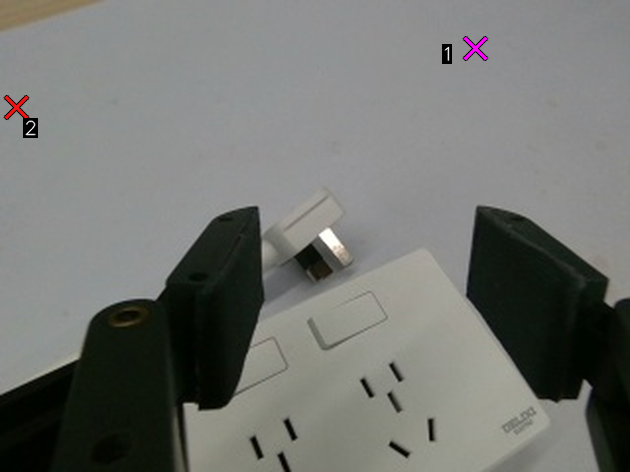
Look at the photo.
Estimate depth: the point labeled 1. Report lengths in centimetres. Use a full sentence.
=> From where the picture was taken, the point labeled 1 is about 30.5 centimetres away.
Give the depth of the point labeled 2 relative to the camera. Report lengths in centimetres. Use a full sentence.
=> Seen from the camera, the point labeled 2 lies at a depth of 26.9 centimetres.
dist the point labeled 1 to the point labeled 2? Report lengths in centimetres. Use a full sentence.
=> The real-world distance between the point labeled 1 and the point labeled 2 is approximately 30.6 centimetres.
